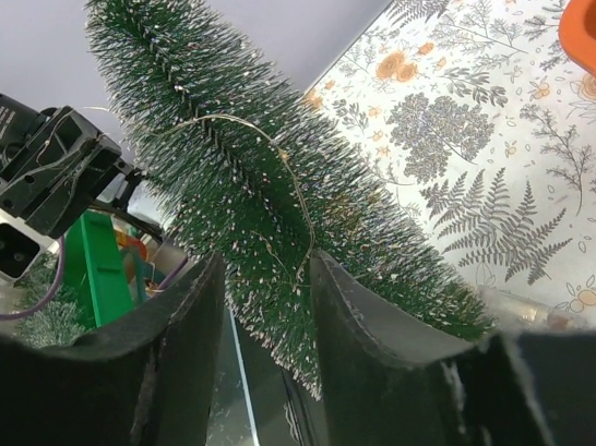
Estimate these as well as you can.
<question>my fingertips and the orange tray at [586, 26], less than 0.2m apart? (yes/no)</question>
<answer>no</answer>
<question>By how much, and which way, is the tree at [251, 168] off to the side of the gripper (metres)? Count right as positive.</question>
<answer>-0.006</answer>
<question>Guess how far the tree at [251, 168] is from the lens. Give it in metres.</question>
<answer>0.200</answer>
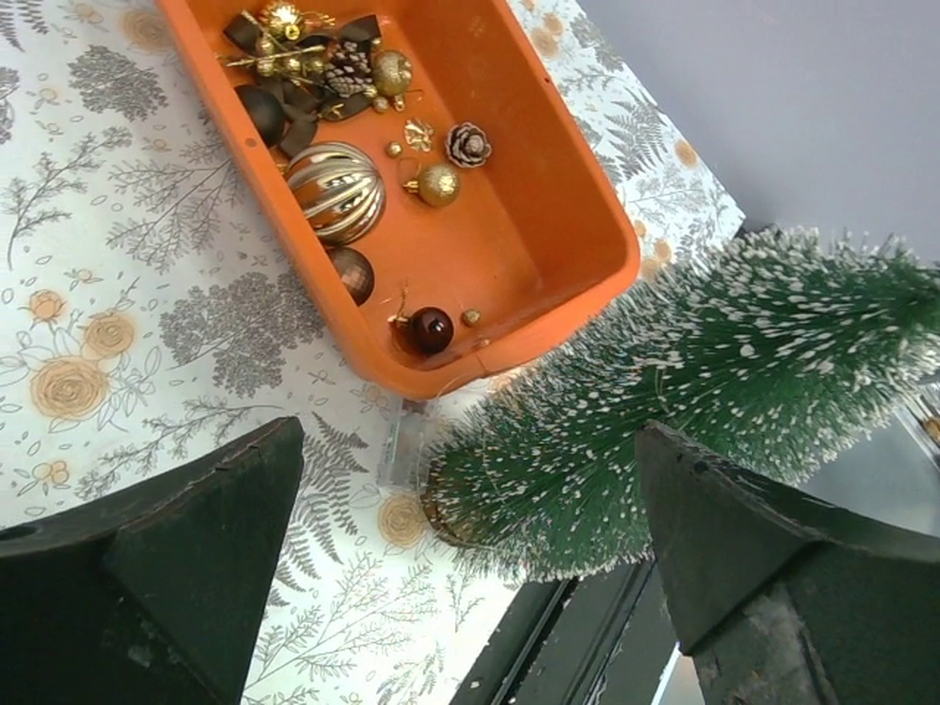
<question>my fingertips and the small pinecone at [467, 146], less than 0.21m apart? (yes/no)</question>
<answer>no</answer>
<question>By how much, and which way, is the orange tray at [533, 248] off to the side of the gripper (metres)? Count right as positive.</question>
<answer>0.059</answer>
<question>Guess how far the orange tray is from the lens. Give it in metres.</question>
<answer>0.551</answer>
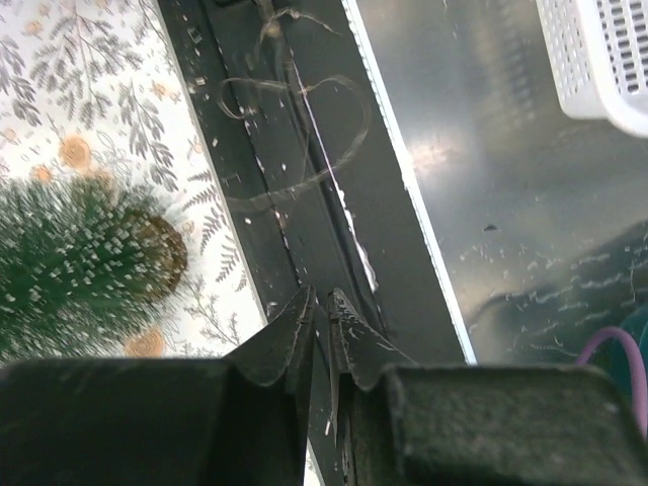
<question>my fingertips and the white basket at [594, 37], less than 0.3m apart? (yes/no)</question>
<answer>yes</answer>
